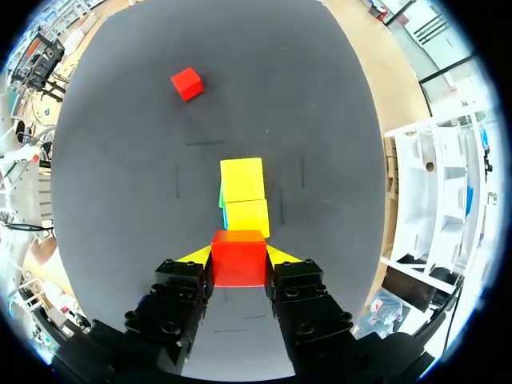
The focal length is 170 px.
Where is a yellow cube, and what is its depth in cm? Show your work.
Pixel: (241, 174)
Endpoints: (240, 158), (244, 200)
Apparent size = √((244 - 240)² + (200 - 158)²) = 42 px
True size ≈ 3.0 cm
Depth = focal length · true size / apparent size = 170 · 3.0 / 42 = 12.1 cm
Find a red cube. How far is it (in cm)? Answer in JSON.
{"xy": [187, 82], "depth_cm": 17.4}
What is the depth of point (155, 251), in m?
0.20
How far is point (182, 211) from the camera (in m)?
0.20
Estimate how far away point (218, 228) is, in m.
0.21
